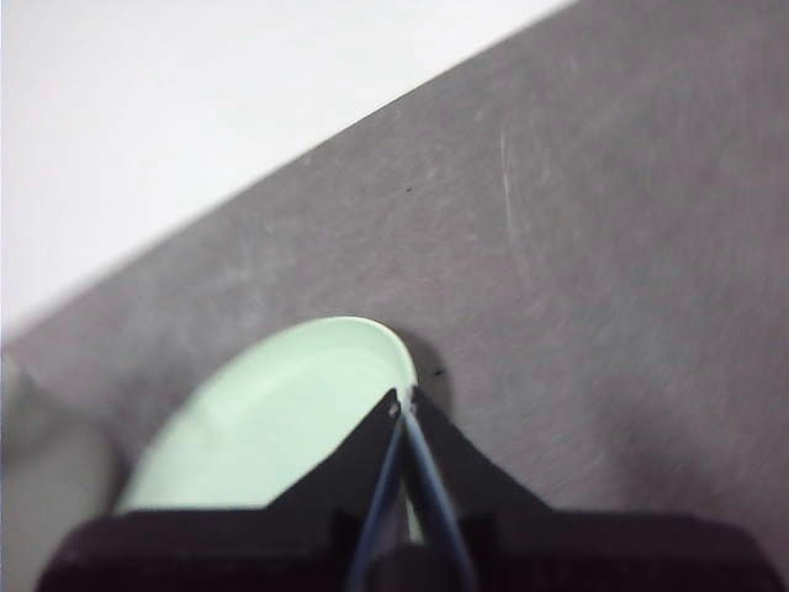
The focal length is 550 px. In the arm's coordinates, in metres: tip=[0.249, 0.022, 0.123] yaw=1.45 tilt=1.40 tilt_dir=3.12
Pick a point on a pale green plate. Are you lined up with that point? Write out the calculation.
Pale green plate: at (273, 413)
Where the gripper would land if it went straight down: below the image
Error right in the image ≈ -0.153 m
Error up in the image ≈ 0.158 m
Image right, in the arm's axes = (cos(yaw), sin(yaw)) = (cos(1.45), sin(1.45)) = (0.121, 0.993)
Image up, in the arm's axes = (-sin(yaw), cos(yaw)) = (-0.993, 0.121)
Move = error right * image right + error up * image up = -0.153 * (0.121, 0.993) + 0.158 * (-0.993, 0.121) = (-0.175, -0.133) m
Target = tip + move = (0.249, 0.022) + (-0.175, -0.133) = (0.074, -0.111) m
Length of the move = sqrt((-0.175)^2 + (-0.133)^2) = 0.220 m
Lined up (within 0.02 m)? 0.220 >= 0.02, so no
